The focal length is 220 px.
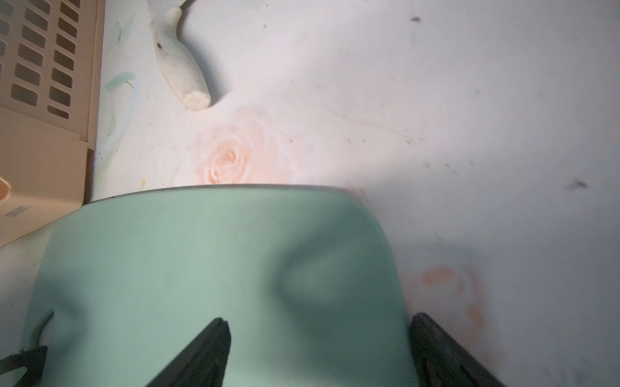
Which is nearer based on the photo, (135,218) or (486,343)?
(486,343)

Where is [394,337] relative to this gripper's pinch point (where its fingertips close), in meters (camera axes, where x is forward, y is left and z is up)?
(0.002, -0.038, -0.008)

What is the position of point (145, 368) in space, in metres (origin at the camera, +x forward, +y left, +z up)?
(0.143, 0.108, -0.106)

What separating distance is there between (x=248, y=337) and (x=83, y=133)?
252mm

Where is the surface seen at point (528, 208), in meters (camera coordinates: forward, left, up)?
(0.091, -0.092, -0.004)

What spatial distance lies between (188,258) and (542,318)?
181 mm

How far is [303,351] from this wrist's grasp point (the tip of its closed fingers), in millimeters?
25

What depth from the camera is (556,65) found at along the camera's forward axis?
9.6 cm

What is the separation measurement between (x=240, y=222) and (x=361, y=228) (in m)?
0.07

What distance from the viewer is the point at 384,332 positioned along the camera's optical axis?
0.322ft

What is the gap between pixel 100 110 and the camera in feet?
0.76

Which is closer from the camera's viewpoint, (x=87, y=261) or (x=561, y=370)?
(x=561, y=370)

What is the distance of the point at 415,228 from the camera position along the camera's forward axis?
0.10 metres

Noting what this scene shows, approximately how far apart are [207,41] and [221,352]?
0.21 metres

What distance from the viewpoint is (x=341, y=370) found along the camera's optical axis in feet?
0.33

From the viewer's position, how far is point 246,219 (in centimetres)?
13.3

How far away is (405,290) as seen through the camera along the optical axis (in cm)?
10.2

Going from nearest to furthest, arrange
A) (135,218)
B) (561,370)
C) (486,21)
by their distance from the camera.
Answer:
(561,370)
(486,21)
(135,218)

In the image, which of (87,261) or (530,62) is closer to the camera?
(530,62)

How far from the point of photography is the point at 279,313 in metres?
0.12

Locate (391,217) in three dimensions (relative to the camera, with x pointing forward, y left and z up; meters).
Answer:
(0.110, -0.042, -0.010)

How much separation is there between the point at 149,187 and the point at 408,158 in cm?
19.6

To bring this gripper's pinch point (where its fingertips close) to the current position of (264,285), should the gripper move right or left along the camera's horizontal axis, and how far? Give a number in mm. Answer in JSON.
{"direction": "left", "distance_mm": 26}

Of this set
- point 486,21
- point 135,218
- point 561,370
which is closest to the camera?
point 561,370

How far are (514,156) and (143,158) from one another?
0.25 meters

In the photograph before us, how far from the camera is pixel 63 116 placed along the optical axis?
210 millimetres

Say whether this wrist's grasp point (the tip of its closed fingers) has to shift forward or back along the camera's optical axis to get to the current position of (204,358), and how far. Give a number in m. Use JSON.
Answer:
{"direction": "back", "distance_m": 0.020}
